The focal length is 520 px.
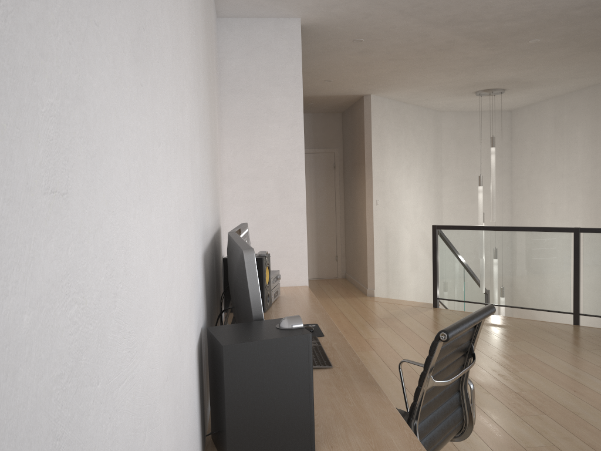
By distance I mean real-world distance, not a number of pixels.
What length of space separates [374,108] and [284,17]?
3.37 metres

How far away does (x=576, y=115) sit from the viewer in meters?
7.08

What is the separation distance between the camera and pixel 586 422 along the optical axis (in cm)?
316

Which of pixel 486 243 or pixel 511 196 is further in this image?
pixel 511 196

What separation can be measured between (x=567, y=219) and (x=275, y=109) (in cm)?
539

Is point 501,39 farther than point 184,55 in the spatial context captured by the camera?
Yes

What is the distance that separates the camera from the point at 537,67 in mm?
5562

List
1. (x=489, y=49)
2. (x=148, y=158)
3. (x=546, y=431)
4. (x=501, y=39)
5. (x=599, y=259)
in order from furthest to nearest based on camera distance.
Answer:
(x=599, y=259) > (x=489, y=49) > (x=501, y=39) > (x=546, y=431) > (x=148, y=158)

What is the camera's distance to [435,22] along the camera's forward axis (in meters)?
3.94

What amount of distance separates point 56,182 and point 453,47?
4833 millimetres

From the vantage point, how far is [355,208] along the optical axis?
7655 millimetres

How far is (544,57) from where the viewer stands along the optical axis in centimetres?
513

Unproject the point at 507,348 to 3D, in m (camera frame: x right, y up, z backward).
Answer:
(1.84, -1.10, -4.64)

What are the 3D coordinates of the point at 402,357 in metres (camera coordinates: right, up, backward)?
(0.88, -1.14, -4.47)

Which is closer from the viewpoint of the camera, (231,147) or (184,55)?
(184,55)

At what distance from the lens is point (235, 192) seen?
12.4 ft

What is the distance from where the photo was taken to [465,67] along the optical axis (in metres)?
5.49

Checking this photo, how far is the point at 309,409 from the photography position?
1.39 metres

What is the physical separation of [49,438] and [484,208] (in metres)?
9.10

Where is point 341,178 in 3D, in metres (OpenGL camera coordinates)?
(0.68, 0.76, -8.50)

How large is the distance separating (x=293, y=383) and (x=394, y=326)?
429cm

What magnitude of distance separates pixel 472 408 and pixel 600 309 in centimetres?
384

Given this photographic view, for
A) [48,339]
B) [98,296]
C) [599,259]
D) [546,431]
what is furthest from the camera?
[599,259]
